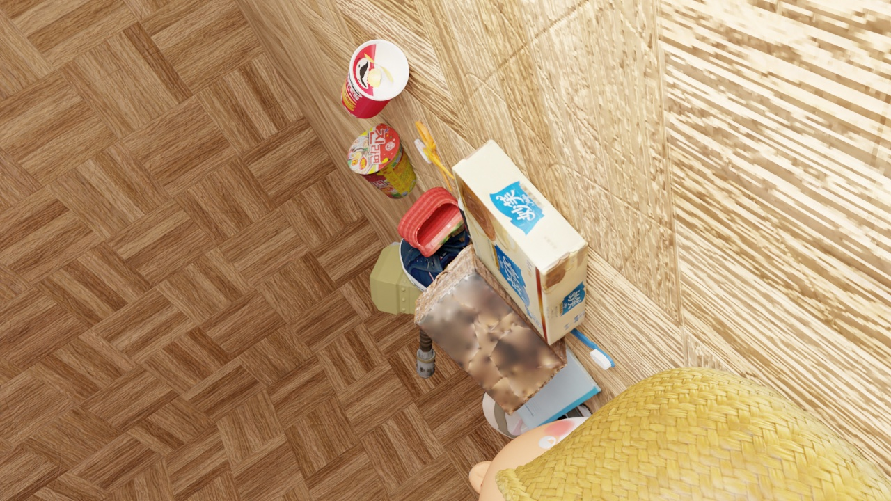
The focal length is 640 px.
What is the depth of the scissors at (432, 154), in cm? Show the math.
Opposite edges: (415, 122), (454, 195)
Real size across the line of sight: about 12.0 cm
Size in the image = sqrt((454 - 415)^2 + (195 - 122)^2) = 83 px
Depth = focal length * real size / size in the image = 640 * 12.0 / 83 = 92.5 cm
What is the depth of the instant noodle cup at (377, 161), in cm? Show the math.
Opposite edges: (353, 141), (415, 185)
Real size across the line of sight: about 13.5 cm
Size in the image = sqrt((415 - 353)^2 + (185 - 141)^2) = 76 px
Depth = focal length * real size / size in the image = 640 * 13.5 / 76 = 113.7 cm
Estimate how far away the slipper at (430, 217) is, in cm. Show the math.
Opposite edges: (454, 197), (410, 244)
Real size across the line of sight: about 10.3 cm
Size in the image = sqrt((454 - 410)^2 + (244 - 197)^2) = 64 px
Depth = focal length * real size / size in the image = 640 * 10.3 / 64 = 103.0 cm
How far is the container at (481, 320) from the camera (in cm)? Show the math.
Opposite edges: (437, 276), (543, 386)
Real size across the line of sight: about 20.1 cm
Size in the image = sqrt((543 - 437)^2 + (386 - 276)^2) = 153 px
Depth = focal length * real size / size in the image = 640 * 20.1 / 153 = 84.1 cm
